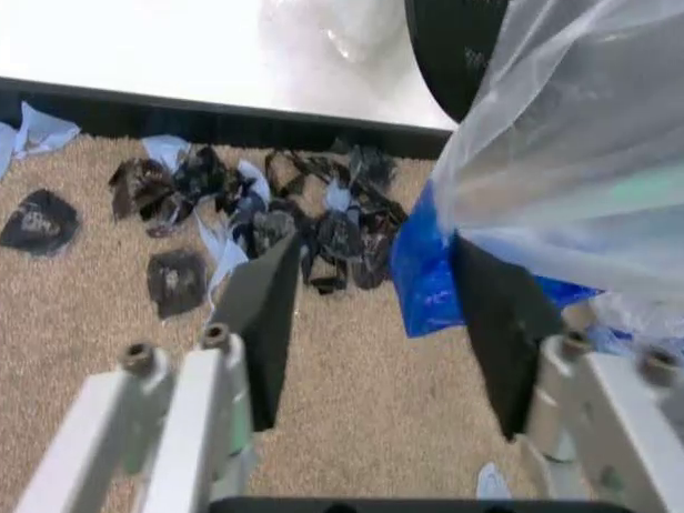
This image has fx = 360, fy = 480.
Measured from the camera, the point at (309, 118) sits behind the point at (171, 91) by 3.0 inches.
As far as I can tell, the point at (143, 158) is 17.1 inches from the camera.
Seen from the camera, the point at (194, 138) lies at a depth of 18.2 inches.
Measured from the camera, the point at (284, 122) is 19.2 inches away.
From the lens, the point at (203, 81) is about 16.6 inches away.
Along the camera's viewing axis, the point at (255, 134) is 19.2 inches out.
